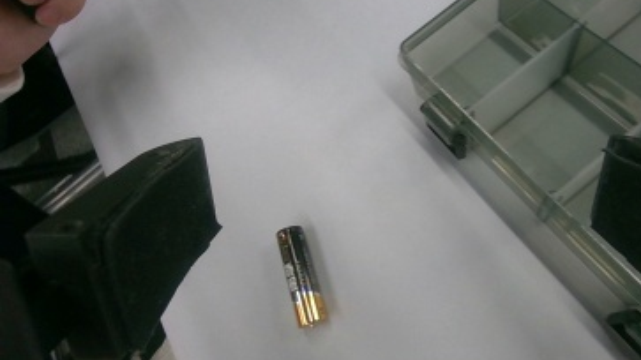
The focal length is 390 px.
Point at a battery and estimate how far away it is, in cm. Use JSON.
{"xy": [308, 300], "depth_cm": 18.1}
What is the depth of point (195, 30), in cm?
28.6
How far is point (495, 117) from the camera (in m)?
0.183
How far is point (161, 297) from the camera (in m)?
0.069
